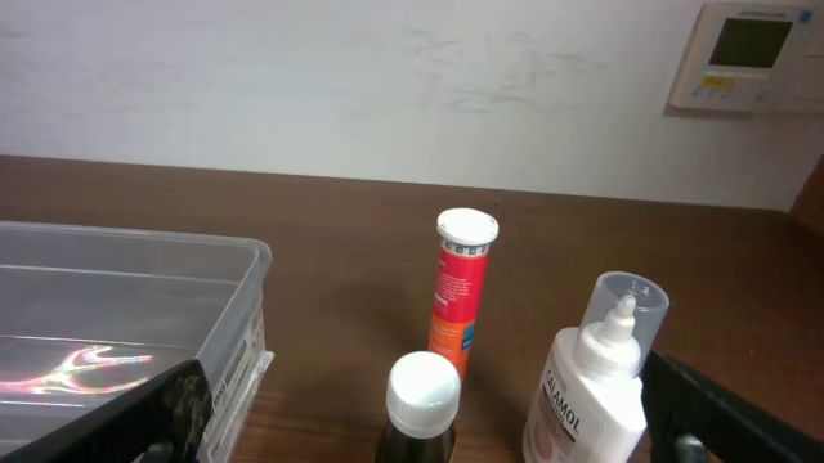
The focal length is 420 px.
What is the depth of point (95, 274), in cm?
28.1
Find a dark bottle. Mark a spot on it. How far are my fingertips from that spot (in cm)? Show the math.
Where the fingertips would meet: pixel (407, 383), depth ≈ 9.5 cm
Dark bottle: pixel (425, 380), depth ≈ 16.4 cm
Forward = object depth - fingertip depth = 16.4 - 9.5 = 6.9 cm
Right of the fingertips ≈ 0.7 cm
Down from the fingertips ≈ 2.4 cm
Straight-line distance = √(forward² + right² + down²) = √(6.9² + 0.7² + 2.4²) = 7.3 cm
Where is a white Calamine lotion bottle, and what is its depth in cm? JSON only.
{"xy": [585, 422], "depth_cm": 18.9}
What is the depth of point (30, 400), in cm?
26.7
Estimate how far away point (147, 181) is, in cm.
57.0
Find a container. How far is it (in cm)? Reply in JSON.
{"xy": [130, 301], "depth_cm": 29.2}
